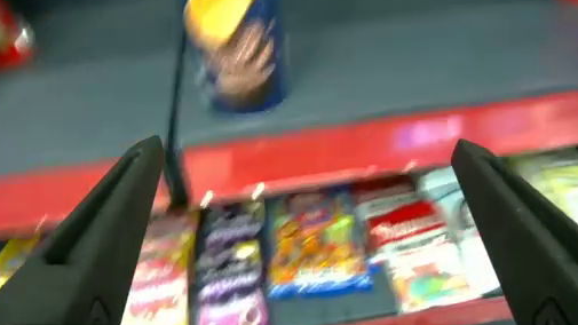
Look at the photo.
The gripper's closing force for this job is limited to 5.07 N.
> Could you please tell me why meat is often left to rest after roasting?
Resting lets the juices settle, so less is lost when the meat is carved.
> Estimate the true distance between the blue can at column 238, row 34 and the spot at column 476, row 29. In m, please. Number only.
0.243
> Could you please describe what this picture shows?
A blurry view from a gripper with two dark fingers shows shelves with red edges, a blue cylindrical container with a yellow patch on the upper shelf, and a row of colourful packets below.
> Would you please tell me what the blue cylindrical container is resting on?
It is resting on the grey upper shelf, behind the red front edge.
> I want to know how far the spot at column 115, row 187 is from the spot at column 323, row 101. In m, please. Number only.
0.207
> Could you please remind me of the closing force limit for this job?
The closing force is limited to 5.07 N.
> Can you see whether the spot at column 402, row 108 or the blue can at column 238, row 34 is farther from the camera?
spot at column 402, row 108
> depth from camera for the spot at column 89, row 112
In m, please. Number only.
0.307
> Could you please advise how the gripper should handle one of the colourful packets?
Please grip it gently and lift it slowly, so the packaging isn't crushed or torn.
